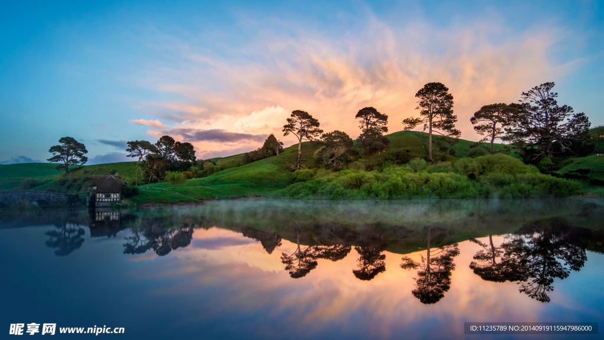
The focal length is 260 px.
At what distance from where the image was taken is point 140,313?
558cm

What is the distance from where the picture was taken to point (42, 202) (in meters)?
30.6

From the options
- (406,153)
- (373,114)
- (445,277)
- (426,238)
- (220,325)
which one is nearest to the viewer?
(220,325)

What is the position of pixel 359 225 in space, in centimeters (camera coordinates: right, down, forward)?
(364, 349, 1633)

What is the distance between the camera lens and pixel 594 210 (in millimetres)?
20828

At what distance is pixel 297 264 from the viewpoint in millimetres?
9195

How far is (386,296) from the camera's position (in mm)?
6375

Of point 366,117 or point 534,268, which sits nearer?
point 534,268

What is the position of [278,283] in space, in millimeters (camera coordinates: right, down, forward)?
(-670, 3248, 7410)

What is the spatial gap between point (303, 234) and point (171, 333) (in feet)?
31.9

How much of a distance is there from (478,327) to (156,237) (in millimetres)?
14333

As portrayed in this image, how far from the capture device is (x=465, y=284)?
276 inches

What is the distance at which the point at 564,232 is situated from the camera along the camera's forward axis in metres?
12.9

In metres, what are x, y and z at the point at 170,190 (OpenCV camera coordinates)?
(-20.05, 3.20, 39.38)

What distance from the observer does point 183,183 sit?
47156mm

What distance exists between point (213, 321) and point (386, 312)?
3620 millimetres

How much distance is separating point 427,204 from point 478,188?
12011mm

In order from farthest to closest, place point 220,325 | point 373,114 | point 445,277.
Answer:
point 373,114 > point 445,277 > point 220,325

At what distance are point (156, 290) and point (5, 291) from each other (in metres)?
4.12

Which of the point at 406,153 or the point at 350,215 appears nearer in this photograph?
the point at 350,215

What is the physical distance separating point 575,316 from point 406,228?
9403 millimetres

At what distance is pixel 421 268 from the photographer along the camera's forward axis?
27.6 feet

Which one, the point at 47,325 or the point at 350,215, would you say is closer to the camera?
the point at 47,325
